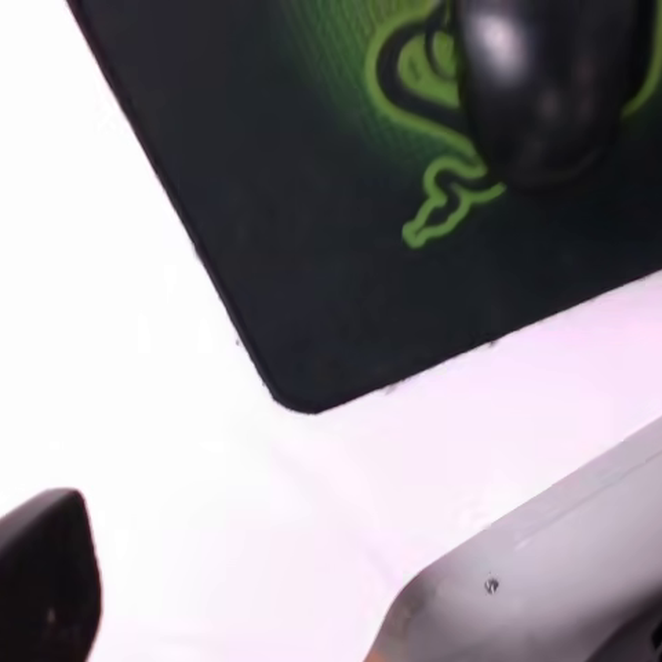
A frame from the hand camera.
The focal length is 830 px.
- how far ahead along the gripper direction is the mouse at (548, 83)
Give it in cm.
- Roughly 16.6 cm.
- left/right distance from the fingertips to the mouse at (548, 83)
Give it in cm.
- Probably 4.0 cm to the right.
